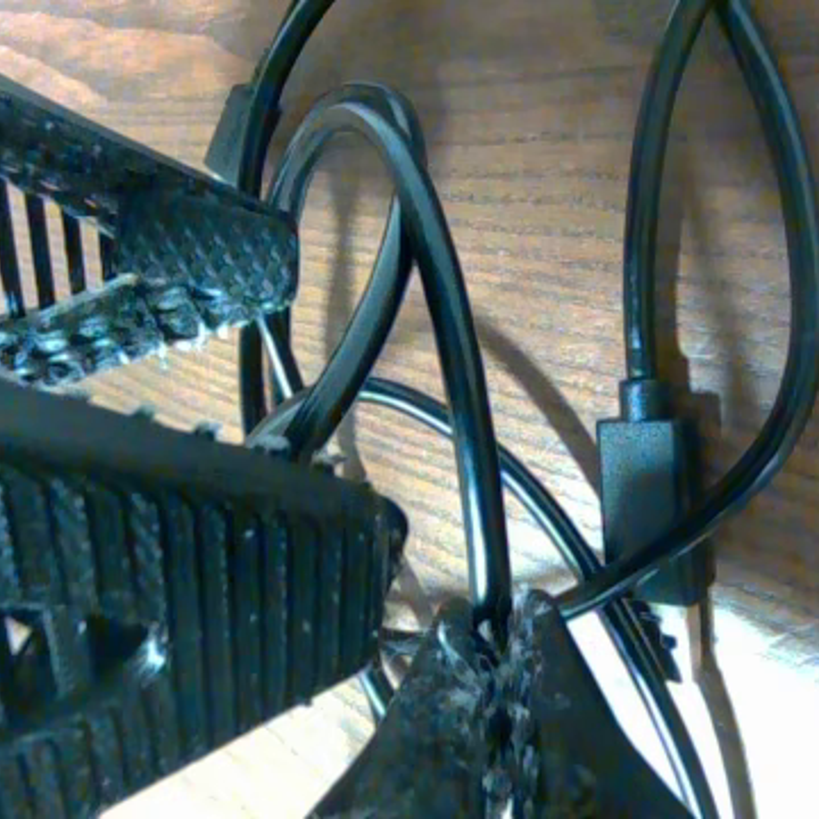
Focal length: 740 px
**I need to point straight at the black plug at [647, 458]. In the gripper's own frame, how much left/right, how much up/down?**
24 mm right, then 21 mm up

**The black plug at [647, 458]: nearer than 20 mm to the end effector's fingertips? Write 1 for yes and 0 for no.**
0

